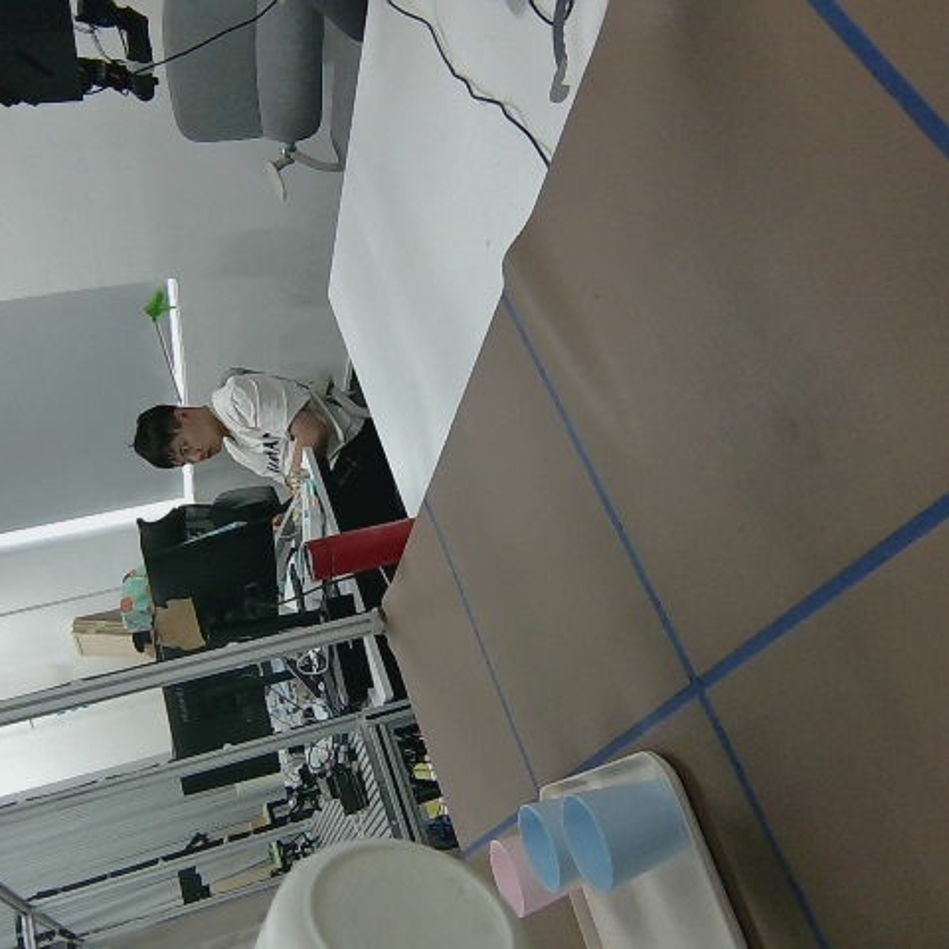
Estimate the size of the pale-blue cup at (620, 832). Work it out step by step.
Actual size: about 10.2 cm
Edge pixels: (568, 850), (681, 812)
Size in the image = sqrt((681 - 568)^2 + (850 - 812)^2) = 119 px
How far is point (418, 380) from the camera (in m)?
1.445
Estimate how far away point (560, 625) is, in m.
0.888
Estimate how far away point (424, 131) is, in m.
1.232
